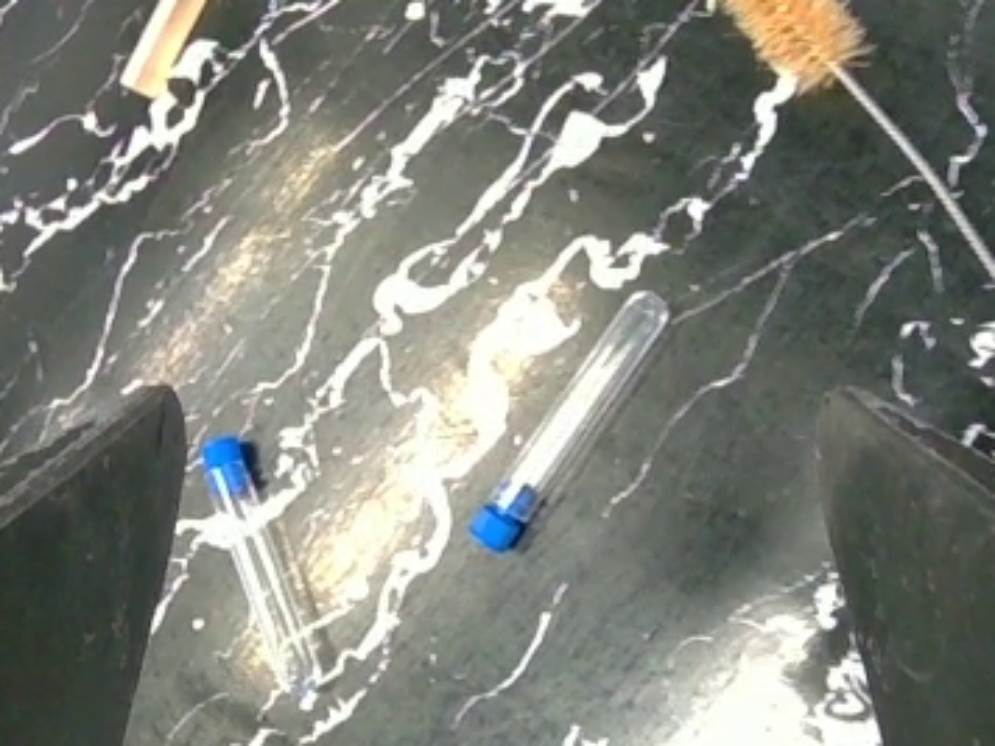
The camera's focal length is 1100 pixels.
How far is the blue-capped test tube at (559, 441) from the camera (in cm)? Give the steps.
Real size ≈ 8.8 cm
Endpoints: (488, 546), (659, 297)
Apparent size = √((659 − 488)² + (546 − 297)²) = 302 px
Depth = focal length × real size / apparent size = 1100 × 8.8 / 302 = 32.1 cm
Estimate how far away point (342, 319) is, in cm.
36.3
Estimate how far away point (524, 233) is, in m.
0.347
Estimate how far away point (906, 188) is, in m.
0.308
